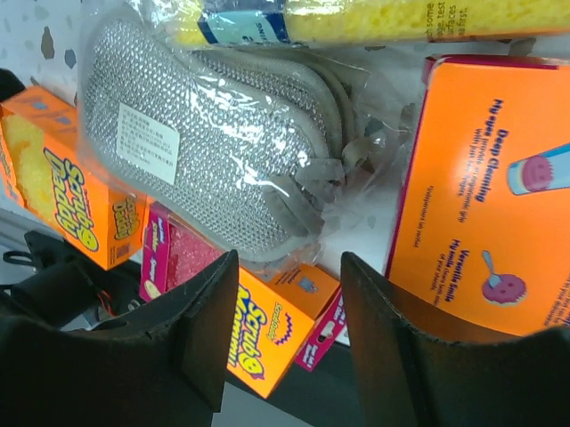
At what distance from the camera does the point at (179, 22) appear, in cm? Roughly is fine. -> approx. 12 centimetres
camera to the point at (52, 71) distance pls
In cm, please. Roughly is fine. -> approx. 28 centimetres
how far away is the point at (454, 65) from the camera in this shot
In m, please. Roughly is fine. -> approx. 0.12 metres
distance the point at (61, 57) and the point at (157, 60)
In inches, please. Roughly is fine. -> approx. 7 inches
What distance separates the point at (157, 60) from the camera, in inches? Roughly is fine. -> approx. 7 inches
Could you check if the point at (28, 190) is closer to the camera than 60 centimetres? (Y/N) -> Y
